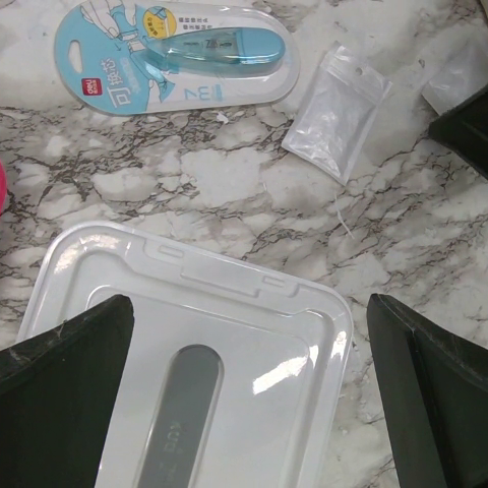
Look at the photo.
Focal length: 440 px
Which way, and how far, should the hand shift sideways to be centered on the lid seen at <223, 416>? 2.6cm to the left to line up with the lid seen at <223, 416>.
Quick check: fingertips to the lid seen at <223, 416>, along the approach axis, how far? About 2.1cm.
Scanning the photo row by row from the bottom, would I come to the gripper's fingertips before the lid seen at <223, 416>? No.
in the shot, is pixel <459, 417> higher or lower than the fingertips Pixel <459, 417> is lower in the shot.
